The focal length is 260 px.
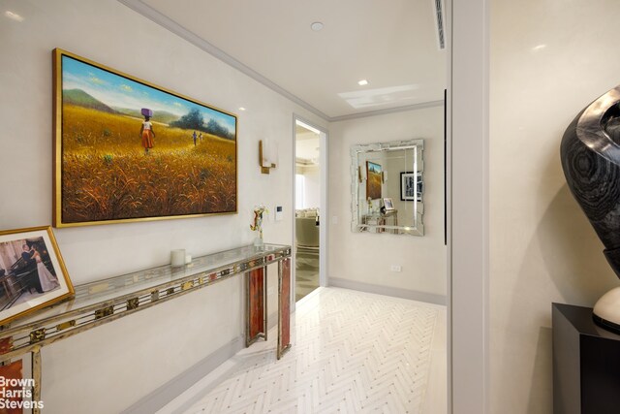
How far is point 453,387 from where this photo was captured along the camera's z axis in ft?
3.52

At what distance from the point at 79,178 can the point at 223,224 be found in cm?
106

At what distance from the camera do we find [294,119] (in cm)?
329

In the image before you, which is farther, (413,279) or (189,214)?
(413,279)

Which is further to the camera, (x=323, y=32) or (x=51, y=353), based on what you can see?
(x=323, y=32)

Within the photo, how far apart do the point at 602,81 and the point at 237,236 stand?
2399mm

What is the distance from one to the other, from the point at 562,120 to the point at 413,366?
6.72ft

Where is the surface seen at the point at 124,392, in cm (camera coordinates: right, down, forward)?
(-110, 110, 158)

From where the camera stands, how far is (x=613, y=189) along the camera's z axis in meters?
0.78

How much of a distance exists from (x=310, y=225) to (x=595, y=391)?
6090 millimetres

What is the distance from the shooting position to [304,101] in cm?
341

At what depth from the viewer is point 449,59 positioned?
1.10m

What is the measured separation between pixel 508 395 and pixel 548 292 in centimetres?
47

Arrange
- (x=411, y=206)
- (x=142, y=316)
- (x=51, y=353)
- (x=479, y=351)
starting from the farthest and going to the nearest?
(x=411, y=206) → (x=142, y=316) → (x=51, y=353) → (x=479, y=351)

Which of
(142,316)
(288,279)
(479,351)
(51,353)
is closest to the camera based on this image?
(479,351)

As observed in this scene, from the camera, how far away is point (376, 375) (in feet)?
6.93

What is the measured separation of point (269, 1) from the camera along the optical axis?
1.66 m

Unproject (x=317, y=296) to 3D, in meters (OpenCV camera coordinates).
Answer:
(0.10, 1.28, 3.80)

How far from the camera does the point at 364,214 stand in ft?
12.9

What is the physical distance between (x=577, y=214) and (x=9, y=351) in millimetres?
2185

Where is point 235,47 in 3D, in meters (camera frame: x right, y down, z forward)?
(-0.61, -1.31, 2.18)

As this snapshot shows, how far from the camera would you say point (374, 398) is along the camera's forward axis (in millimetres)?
1870

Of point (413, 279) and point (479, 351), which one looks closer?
point (479, 351)
